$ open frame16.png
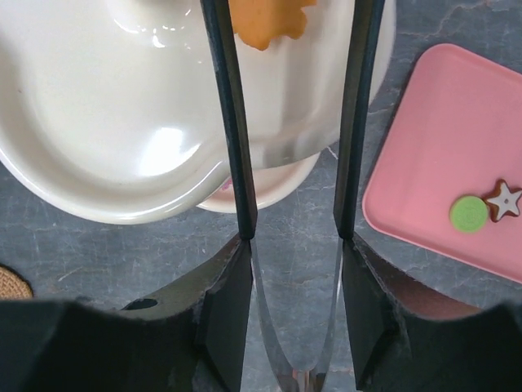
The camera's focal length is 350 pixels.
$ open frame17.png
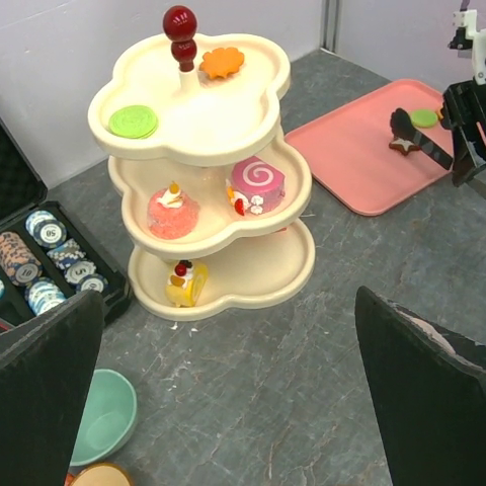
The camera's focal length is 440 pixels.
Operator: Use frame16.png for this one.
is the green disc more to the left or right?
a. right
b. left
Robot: a.
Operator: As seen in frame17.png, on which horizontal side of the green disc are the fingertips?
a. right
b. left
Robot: a.
